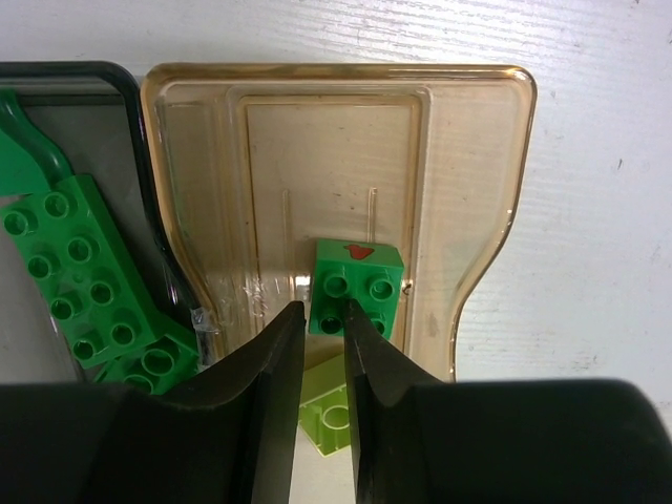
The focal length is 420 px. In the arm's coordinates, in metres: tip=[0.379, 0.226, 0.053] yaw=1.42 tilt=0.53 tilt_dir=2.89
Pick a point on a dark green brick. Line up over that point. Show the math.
Dark green brick: pixel (362, 275)
Spot straight below the gripper: (323, 308)
Error right in the image ≈ 0.014 m
Error up in the image ≈ 0.012 m
Image right, in the arm's axes = (cos(yaw), sin(yaw)) = (cos(1.42), sin(1.42)) = (0.150, 0.989)
Image up, in the arm's axes = (-sin(yaw), cos(yaw)) = (-0.989, 0.150)
Move = error right × image right + error up × image up = 0.014 × (0.150, 0.989) + 0.012 × (-0.989, 0.150) = (-0.010, 0.016) m
Target = tip + move = (0.379, 0.226) + (-0.010, 0.016) = (0.369, 0.242) m
Distance to move = √((-0.010)² + 0.016²) = 0.019 m
Already lined up (within 0.02 m)? 0.019 < 0.02, so yes
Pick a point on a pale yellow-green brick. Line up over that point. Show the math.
Pale yellow-green brick: pixel (328, 415)
Spot straight below the gripper: (323, 308)
Error right in the image ≈ 0.001 m
Error up in the image ≈ -0.051 m
Image right, in the arm's axes = (cos(yaw), sin(yaw)) = (cos(1.42), sin(1.42)) = (0.150, 0.989)
Image up, in the arm's axes = (-sin(yaw), cos(yaw)) = (-0.989, 0.150)
Move = error right × image right + error up × image up = 0.001 × (0.150, 0.989) + (-0.051) × (-0.989, 0.150) = (0.051, -0.007) m
Target = tip + move = (0.379, 0.226) + (0.051, -0.007) = (0.430, 0.219) m
Distance to move = √(0.051² + (-0.007)²) = 0.051 m
Already lined up (within 0.02 m)? 0.051 ≥ 0.02, so no
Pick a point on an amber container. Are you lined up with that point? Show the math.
Amber container: pixel (473, 158)
Spot straight below the gripper: (323, 308)
Error right in the image ≈ 0.056 m
Error up in the image ≈ 0.050 m
Image right, in the arm's axes = (cos(yaw), sin(yaw)) = (cos(1.42), sin(1.42)) = (0.150, 0.989)
Image up, in the arm's axes = (-sin(yaw), cos(yaw)) = (-0.989, 0.150)
Move = error right × image right + error up × image up = 0.056 × (0.150, 0.989) + 0.050 × (-0.989, 0.150) = (-0.041, 0.063) m
Target = tip + move = (0.379, 0.226) + (-0.041, 0.063) = (0.338, 0.289) m
Distance to move = √((-0.041)² + 0.063²) = 0.075 m
Lined up (within 0.02 m)? 0.075 ≥ 0.02, so no
